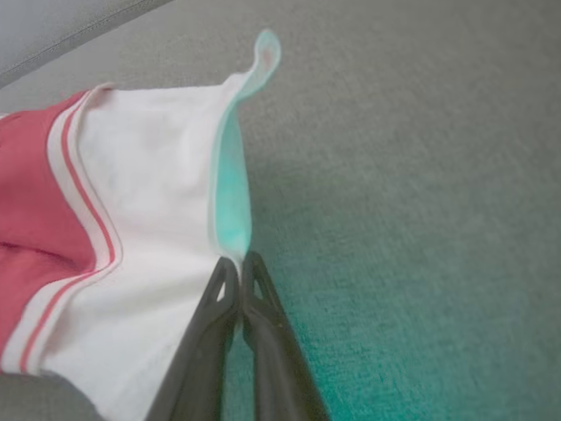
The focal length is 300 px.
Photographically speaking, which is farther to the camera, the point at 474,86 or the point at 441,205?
the point at 474,86

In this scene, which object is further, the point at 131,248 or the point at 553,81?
the point at 553,81

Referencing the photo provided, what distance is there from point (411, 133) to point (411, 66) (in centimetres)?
4.6

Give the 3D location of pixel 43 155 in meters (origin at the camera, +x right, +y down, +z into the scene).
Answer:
(-0.112, -0.027, 0.130)

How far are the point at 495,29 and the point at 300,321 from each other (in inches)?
7.29

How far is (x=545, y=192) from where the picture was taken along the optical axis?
127mm

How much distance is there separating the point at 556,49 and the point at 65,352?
261mm

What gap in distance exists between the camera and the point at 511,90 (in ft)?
0.506

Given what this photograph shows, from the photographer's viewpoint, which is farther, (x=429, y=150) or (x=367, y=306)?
(x=429, y=150)

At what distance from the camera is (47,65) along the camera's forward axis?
0.285 meters

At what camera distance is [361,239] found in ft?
0.416

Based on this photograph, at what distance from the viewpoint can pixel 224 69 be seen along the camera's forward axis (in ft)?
0.653

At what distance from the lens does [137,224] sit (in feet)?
0.407

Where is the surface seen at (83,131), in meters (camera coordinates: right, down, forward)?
(-0.093, -0.038, 0.134)

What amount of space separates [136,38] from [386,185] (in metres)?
0.250

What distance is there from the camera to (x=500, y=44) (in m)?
0.171

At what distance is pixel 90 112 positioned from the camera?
0.138 meters

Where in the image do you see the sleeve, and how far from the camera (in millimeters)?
[150,176], 127 millimeters
